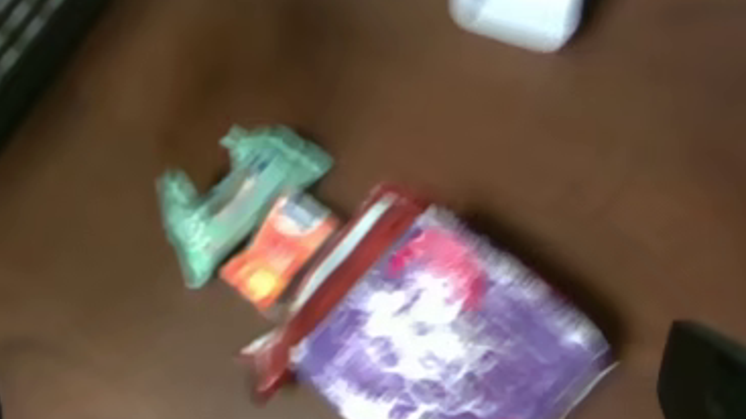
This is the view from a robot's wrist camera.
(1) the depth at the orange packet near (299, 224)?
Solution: The estimated depth of the orange packet near (299, 224) from the camera is 45 centimetres.
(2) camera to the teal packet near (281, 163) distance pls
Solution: The z-distance from the camera to the teal packet near (281, 163) is 47 centimetres.
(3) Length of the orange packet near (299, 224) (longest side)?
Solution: The span of the orange packet near (299, 224) along its longest direction is 8 centimetres.
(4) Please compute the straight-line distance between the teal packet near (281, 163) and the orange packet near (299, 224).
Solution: A string stretched from the teal packet near (281, 163) to the orange packet near (299, 224) would measure 5 centimetres.
